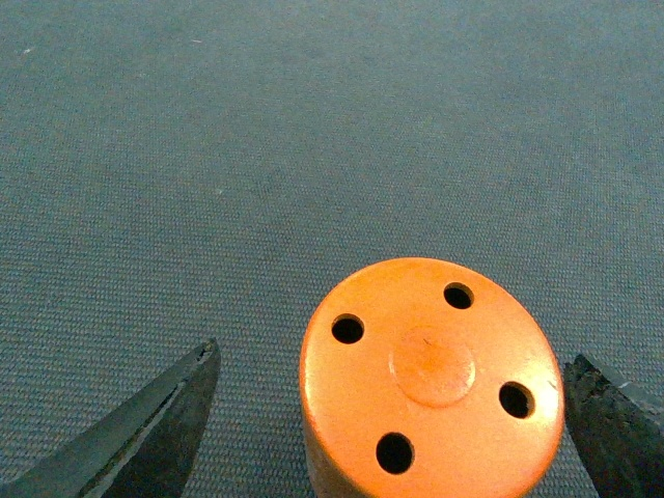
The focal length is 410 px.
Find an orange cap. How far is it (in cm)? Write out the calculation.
Position in the image: (432, 384)
Opposite edges: (300, 378), (559, 378)
Span in the image = 559 - 300 = 259 px
Physical span ≈ 4.3 cm
Distance = focal length · physical span / span in the image = 410 · 4.3 / 259 = 6.8 cm
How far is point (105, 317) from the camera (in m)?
0.144
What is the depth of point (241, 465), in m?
0.119
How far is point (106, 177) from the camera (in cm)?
18.5
